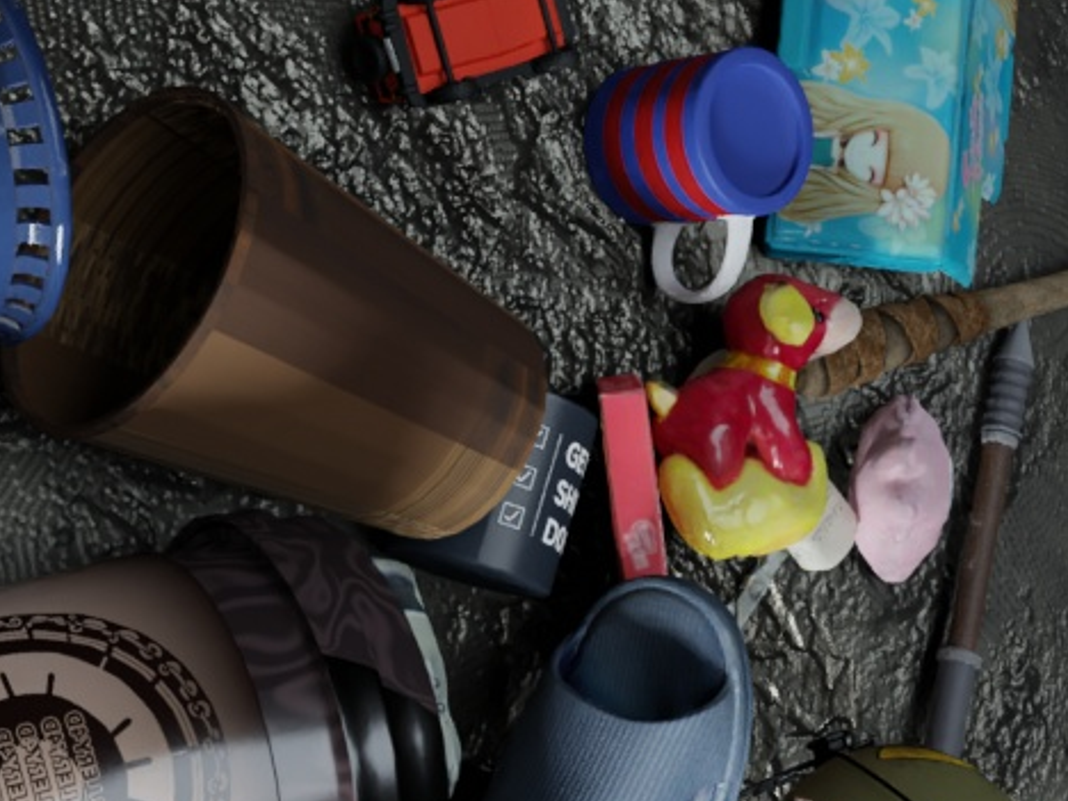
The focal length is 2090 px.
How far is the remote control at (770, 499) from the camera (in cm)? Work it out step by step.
Opposite edges: (683, 533), (858, 533)
Real size parallel to the image plane ≈ 8.6 cm
Apparent size = 858 - 683 = 175 px
Depth = focal length · real size / apparent size = 2090 · 8.6 / 175 = 102.7 cm
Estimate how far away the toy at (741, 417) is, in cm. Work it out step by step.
Opposite edges: (757, 276), (757, 558)
Real size parallel to the image plane ≈ 13.2 cm
Apparent size = 558 - 276 = 282 px
Depth = focal length · real size / apparent size = 2090 · 13.2 / 282 = 97.8 cm
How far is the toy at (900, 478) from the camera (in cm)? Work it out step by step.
Opposite edges: (900, 395), (900, 583)
Real size parallel to the image plane ≈ 9.5 cm
Apparent size = 583 - 395 = 188 px
Depth = focal length · real size / apparent size = 2090 · 9.5 / 188 = 105.6 cm
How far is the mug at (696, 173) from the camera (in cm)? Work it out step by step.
Opposite edges: (698, 54), (698, 304)
Real size parallel to the image plane ≈ 11.4 cm
Apparent size = 304 - 54 = 250 px
Depth = focal length · real size / apparent size = 2090 · 11.4 / 250 = 95.3 cm
